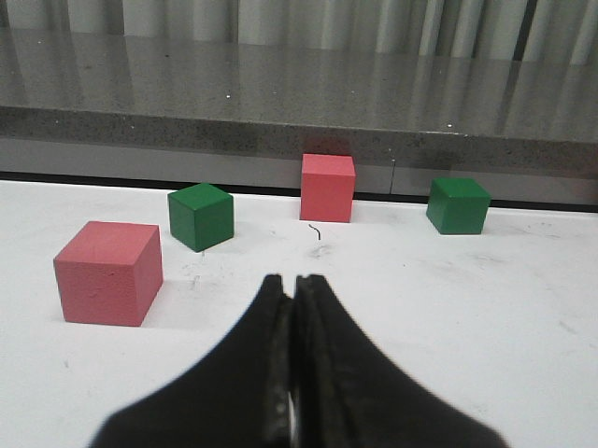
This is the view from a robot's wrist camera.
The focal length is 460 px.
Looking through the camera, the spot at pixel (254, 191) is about 59.5 centimeters away.
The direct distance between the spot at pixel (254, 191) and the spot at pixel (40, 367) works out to 32.6 centimeters.
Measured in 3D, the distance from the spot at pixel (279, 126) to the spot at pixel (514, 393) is 36.3 centimeters.
